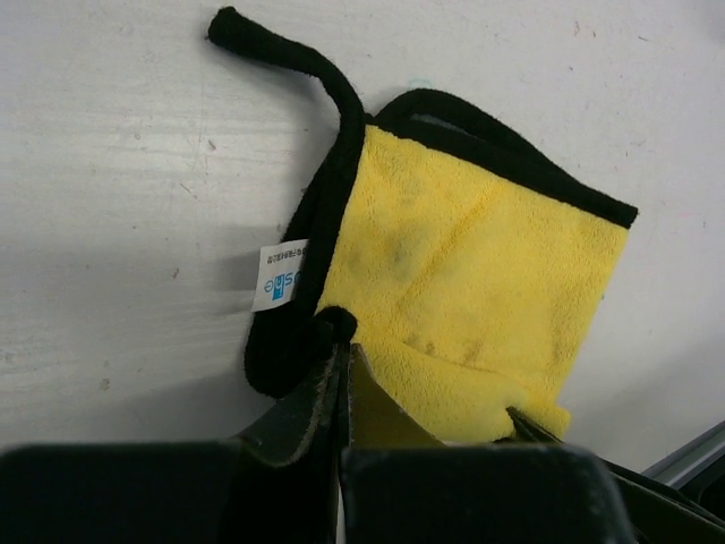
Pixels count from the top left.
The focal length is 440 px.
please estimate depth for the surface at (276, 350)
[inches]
The surface at (276, 350) sits about 6 inches away.

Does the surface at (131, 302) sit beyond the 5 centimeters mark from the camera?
Yes

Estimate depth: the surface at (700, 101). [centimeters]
Roughly 29 centimeters.

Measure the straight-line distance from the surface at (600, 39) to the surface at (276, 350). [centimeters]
They're about 23 centimeters apart.

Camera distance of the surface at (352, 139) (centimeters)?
Maybe 15 centimeters.

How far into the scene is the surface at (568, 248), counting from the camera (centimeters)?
That's 20 centimeters.

